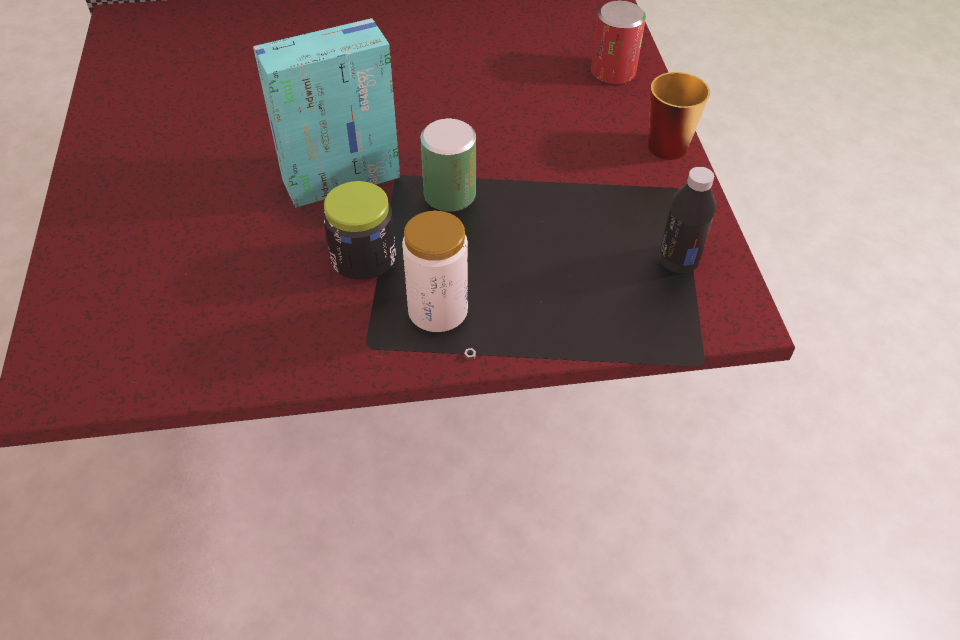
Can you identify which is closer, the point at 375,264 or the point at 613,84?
the point at 375,264

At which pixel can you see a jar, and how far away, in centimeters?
(436, 270), 99.8 centimeters

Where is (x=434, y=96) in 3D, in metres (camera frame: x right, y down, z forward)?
(-0.072, -0.356, 1.395)

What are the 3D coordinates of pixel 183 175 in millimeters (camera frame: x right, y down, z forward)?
(-431, -210, 1272)

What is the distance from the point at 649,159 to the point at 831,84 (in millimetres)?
1779

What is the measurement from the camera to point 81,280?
114.2 cm

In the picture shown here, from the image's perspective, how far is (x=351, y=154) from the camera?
3.946 feet

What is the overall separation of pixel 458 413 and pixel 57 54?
1907 mm

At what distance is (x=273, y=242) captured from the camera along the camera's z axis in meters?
1.19

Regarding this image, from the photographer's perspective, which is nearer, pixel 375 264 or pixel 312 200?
pixel 375 264

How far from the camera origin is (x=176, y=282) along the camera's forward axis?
114.2 centimetres

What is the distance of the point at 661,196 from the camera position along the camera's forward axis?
4.107 ft

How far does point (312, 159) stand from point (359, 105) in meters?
0.10

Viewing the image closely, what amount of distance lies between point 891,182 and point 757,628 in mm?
1420

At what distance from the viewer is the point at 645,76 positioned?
4.702ft

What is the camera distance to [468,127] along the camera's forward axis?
1.17 m

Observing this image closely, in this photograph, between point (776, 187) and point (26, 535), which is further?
point (776, 187)

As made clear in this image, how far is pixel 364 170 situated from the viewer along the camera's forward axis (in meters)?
1.23
